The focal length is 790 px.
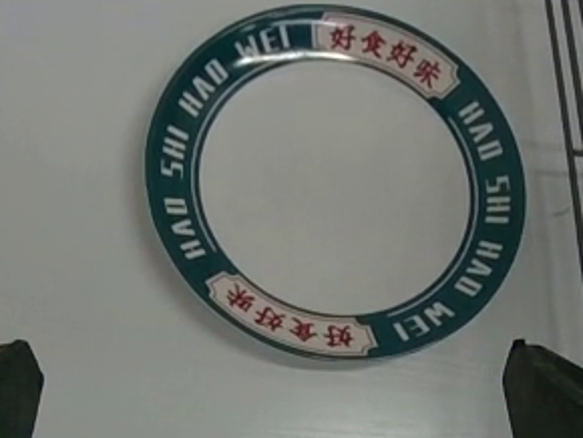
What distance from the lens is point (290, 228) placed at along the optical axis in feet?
1.212

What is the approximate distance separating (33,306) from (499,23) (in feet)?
0.929

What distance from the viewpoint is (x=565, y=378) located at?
117 millimetres

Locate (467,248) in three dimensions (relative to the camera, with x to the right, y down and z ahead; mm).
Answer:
(84, 14, 375)

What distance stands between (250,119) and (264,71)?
2.7 cm

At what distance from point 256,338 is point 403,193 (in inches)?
4.16

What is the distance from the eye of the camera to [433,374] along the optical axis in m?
0.357

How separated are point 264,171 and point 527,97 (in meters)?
0.150

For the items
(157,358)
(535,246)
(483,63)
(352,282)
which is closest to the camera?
(157,358)

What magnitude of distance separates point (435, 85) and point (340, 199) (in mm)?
80

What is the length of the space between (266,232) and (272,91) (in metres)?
0.074

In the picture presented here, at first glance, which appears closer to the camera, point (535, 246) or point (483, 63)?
point (535, 246)

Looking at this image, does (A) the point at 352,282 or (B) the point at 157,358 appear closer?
(B) the point at 157,358

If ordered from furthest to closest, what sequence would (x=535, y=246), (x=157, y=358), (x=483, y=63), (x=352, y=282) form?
1. (x=483, y=63)
2. (x=535, y=246)
3. (x=352, y=282)
4. (x=157, y=358)

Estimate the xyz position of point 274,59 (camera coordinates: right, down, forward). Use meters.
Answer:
(-0.008, -0.079, 0.396)

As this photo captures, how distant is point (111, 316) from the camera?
0.345 meters

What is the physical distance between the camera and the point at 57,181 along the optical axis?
0.363 metres

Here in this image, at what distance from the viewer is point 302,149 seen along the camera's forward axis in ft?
1.263

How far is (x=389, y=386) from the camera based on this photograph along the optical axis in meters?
0.352

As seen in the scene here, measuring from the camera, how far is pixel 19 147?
0.366 metres

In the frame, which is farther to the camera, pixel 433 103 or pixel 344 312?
pixel 433 103

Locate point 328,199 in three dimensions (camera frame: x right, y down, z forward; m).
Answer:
(0.018, -0.009, 0.377)

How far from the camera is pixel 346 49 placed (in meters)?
0.404
